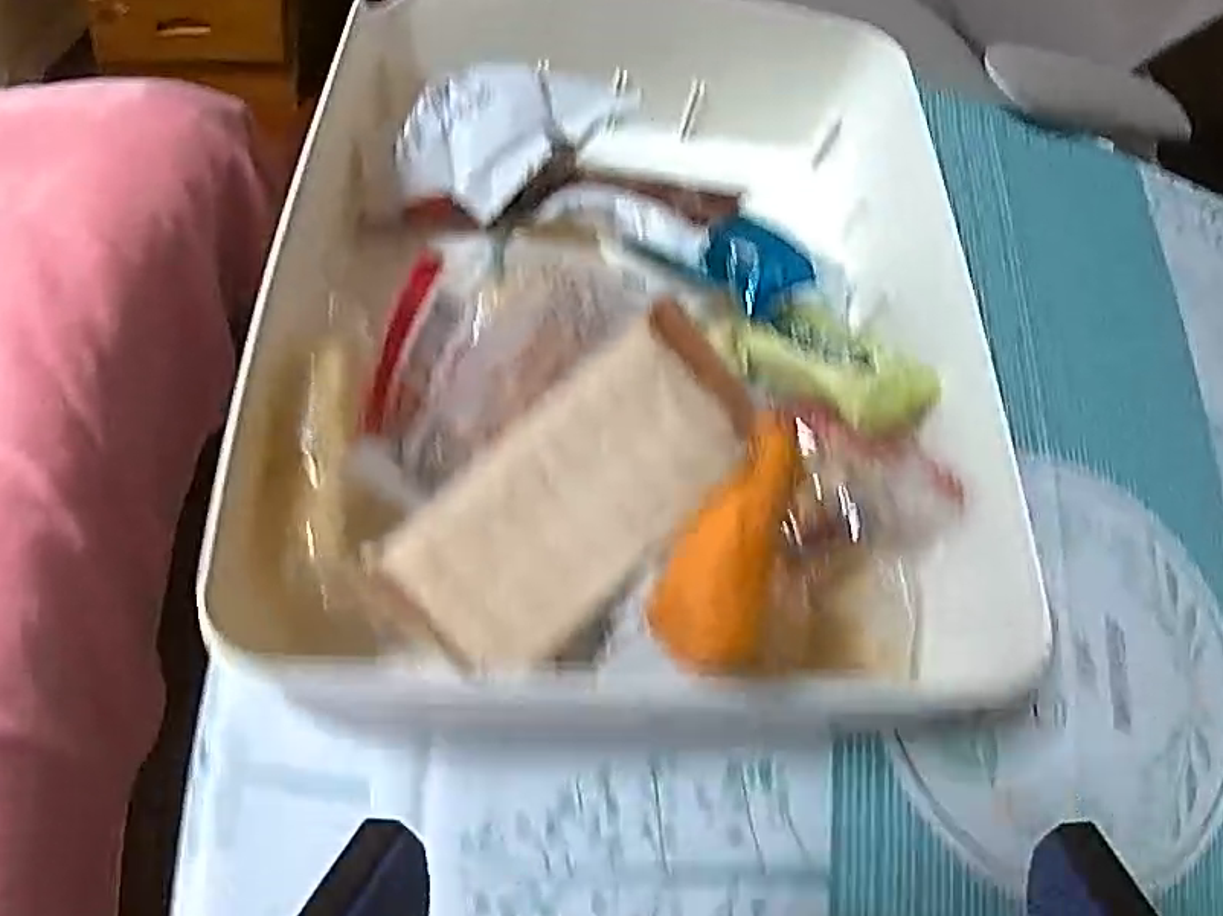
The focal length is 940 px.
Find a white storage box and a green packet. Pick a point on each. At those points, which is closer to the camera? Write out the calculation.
White storage box: at (795, 104), depth ~ 41.5 cm
Green packet: at (802, 352), depth ~ 31.6 cm
Depths: 31.6 < 41.5
Closer to the camera: green packet
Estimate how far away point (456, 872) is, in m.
0.29
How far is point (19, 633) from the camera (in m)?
0.40
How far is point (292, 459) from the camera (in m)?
0.26
